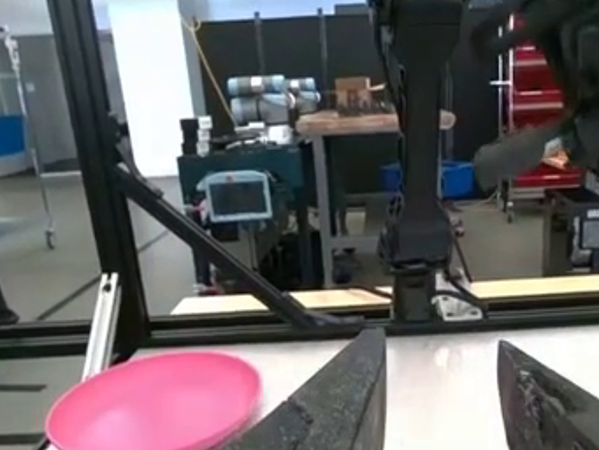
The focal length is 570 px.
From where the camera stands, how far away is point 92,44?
64.3 cm

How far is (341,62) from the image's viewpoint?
3.573 meters

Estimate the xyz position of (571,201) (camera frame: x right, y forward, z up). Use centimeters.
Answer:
(128.9, 255.9, 11.5)

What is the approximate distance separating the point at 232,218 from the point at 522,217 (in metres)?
2.080

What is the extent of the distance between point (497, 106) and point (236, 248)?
6.485 feet

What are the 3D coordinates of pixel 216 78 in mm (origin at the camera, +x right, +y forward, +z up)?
(-495, 3685, 906)

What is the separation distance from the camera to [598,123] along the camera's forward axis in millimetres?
284

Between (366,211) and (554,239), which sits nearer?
(554,239)

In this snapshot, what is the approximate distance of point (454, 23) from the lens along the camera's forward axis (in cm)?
55.4

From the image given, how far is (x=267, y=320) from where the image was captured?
727 millimetres

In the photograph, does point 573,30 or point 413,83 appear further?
point 413,83

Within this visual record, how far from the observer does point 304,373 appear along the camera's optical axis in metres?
0.607

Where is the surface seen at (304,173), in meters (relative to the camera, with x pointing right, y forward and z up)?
(0.033, 2.588, 0.229)

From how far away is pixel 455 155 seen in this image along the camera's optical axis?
3632 millimetres

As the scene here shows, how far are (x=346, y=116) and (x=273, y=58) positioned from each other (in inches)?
44.37

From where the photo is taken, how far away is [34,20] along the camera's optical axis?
423.9 cm

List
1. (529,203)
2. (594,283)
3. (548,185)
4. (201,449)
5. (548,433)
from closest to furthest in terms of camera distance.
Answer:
(548,433) → (201,449) → (594,283) → (548,185) → (529,203)

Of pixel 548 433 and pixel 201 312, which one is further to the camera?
pixel 201 312

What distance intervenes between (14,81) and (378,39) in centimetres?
408.3

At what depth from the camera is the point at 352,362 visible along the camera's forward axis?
8.8cm

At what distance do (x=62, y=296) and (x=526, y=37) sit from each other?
328.1cm

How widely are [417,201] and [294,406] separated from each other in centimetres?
58.6

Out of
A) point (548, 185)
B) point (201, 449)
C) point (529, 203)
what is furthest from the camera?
point (529, 203)
